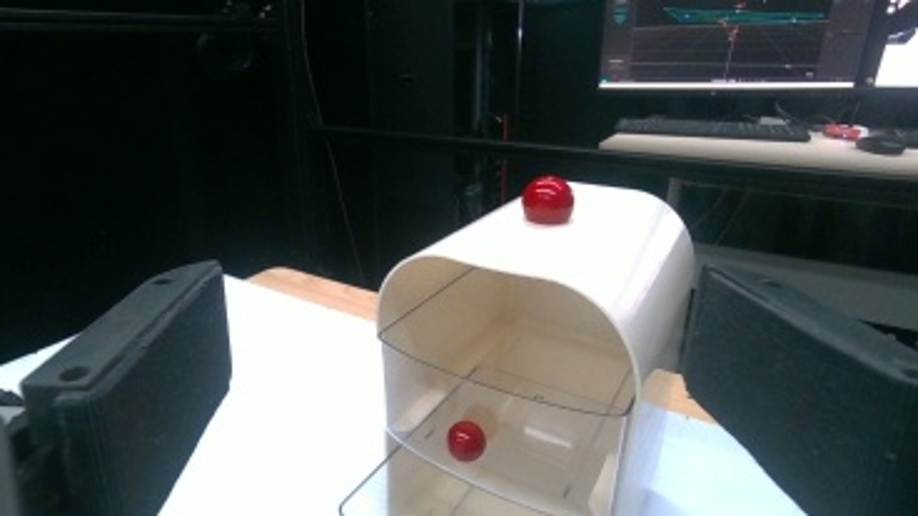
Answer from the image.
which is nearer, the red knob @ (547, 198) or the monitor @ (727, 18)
the red knob
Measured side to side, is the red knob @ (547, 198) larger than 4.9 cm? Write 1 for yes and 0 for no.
0
